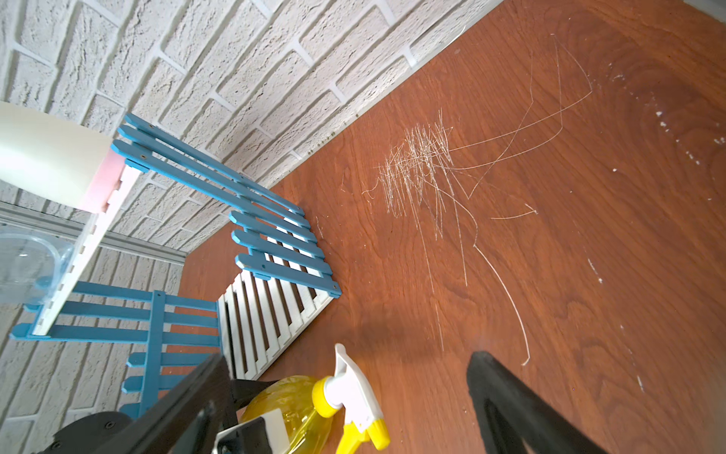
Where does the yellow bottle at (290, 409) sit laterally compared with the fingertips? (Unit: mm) My estimate is 65 mm left.
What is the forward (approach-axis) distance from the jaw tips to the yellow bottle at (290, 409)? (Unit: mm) Something like 98 mm.
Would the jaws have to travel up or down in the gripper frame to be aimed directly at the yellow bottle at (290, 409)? It's down.
